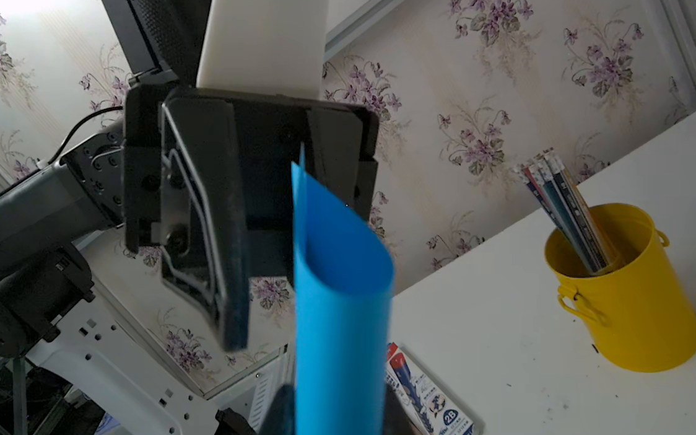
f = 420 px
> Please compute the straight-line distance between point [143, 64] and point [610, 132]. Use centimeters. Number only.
71.6
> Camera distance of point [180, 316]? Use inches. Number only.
31.7
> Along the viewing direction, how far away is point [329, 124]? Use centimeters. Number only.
15.6
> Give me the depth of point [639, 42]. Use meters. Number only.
0.632
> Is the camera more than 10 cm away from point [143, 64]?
yes
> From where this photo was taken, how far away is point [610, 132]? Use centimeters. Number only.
68.9
